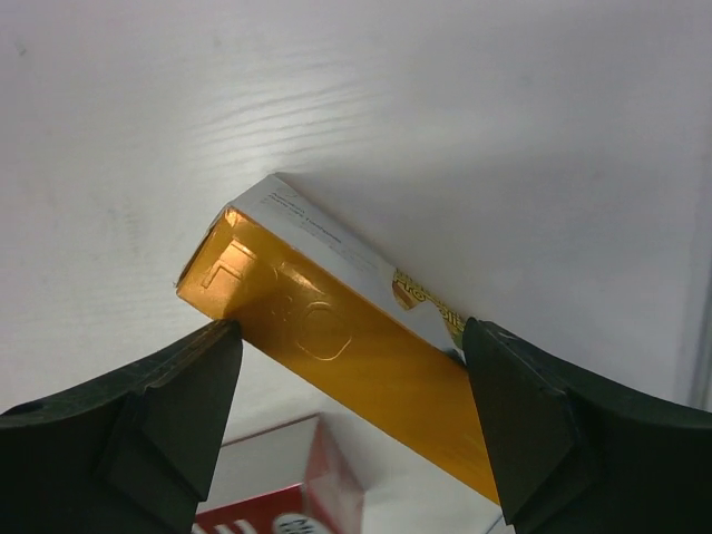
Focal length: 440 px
How far back from the lens is the spot at pixel column 552, row 205 in metres? 0.172 metres
The spot at pixel column 93, row 426 vs the spot at pixel column 149, row 267: is the first one farther from the camera? Yes or no? no
Give the range difference of the spot at pixel column 376, row 494 relative to the spot at pixel column 624, row 298. Use metres. 0.047 metres
